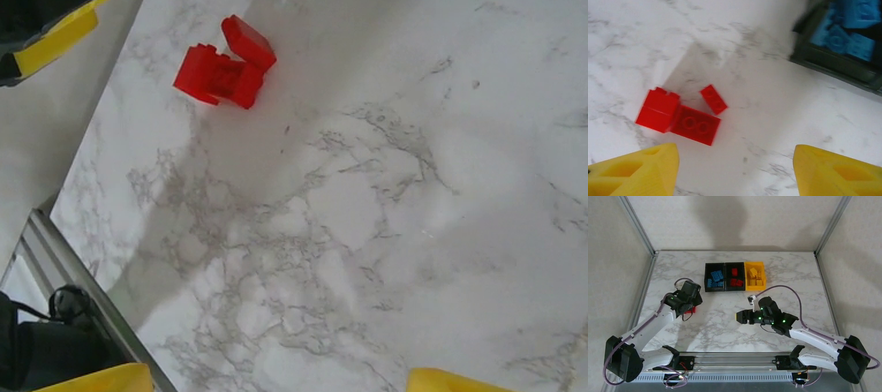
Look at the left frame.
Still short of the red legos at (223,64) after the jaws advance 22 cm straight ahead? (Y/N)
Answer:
Y
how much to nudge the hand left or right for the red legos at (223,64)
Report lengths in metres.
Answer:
left by 0.049 m
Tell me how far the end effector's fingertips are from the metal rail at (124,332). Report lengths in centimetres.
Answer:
35.4 cm
